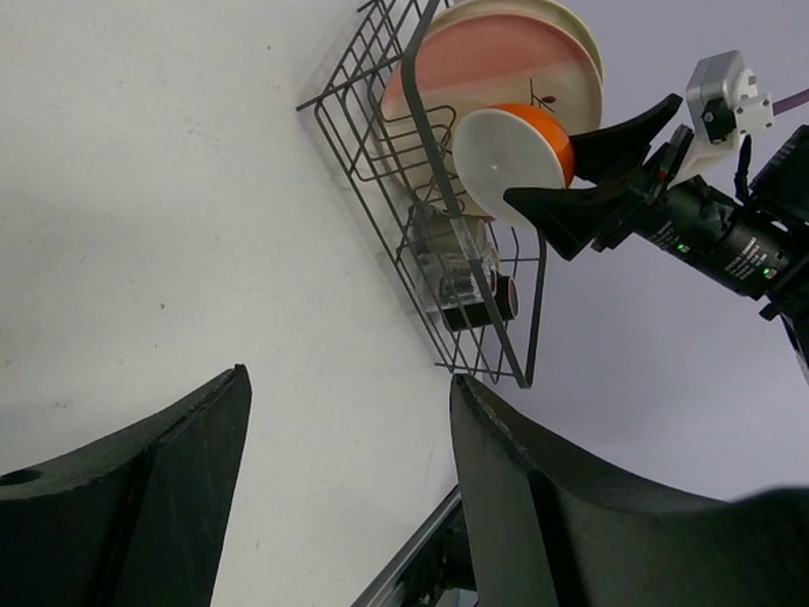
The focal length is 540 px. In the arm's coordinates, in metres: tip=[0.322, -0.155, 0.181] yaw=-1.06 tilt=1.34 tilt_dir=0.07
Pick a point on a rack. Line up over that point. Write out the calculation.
Rack: pixel (351, 130)
Spot straight below the gripper: (10, 390)
Offset right in the image: about 0.263 m
Offset up in the image: about 0.256 m
Image right, in the arm's axes = (cos(yaw), sin(yaw)) = (cos(-1.06), sin(-1.06)) = (0.489, -0.872)
Image up, in the arm's axes = (-sin(yaw), cos(yaw)) = (0.872, 0.489)
Move = offset right * image right + offset up * image up = 0.263 * (0.489, -0.872) + 0.256 * (0.872, 0.489) = (0.352, -0.104) m
Goal = tip + move = (0.322, -0.155) + (0.352, -0.104) = (0.674, -0.259) m
Length of the move = sqrt(0.352^2 + (-0.104)^2) = 0.367 m
Lined up to begin with (within 0.02 m)? 0.367 >= 0.02, so no
